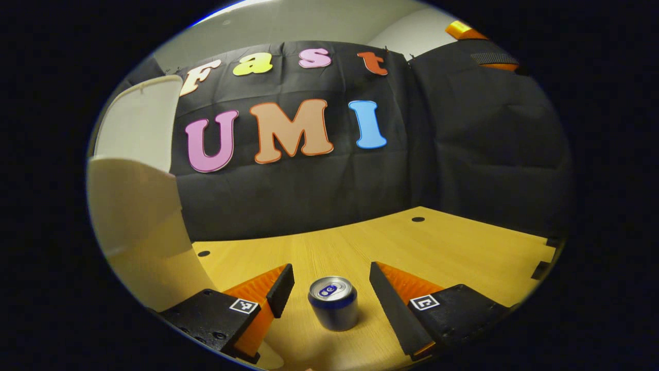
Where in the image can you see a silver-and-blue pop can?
(333, 303)

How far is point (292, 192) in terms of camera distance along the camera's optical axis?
641mm

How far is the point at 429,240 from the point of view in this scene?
0.39m

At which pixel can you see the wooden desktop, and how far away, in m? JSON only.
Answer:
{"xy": [437, 247], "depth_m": 0.334}

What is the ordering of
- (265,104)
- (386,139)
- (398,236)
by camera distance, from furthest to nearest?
1. (386,139)
2. (265,104)
3. (398,236)

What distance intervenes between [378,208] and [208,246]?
2.553 ft

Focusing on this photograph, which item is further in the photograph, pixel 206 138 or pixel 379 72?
pixel 379 72

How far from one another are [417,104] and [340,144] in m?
0.55

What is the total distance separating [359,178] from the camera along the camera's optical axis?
2.288 ft

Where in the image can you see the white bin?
(135, 216)

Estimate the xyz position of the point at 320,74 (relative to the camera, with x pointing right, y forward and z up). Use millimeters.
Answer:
(-43, 609, 613)

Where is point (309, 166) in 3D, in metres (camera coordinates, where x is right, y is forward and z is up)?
(-0.080, 0.646, 0.095)

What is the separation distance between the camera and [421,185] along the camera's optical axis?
731 millimetres

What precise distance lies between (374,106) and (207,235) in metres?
1.06

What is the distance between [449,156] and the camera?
66.0 cm

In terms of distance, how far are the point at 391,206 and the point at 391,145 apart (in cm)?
33.9

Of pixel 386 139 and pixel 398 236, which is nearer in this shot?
pixel 398 236

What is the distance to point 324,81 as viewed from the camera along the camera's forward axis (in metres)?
0.62

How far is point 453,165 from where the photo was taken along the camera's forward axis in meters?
0.64

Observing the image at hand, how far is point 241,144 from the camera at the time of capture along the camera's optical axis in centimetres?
56.8
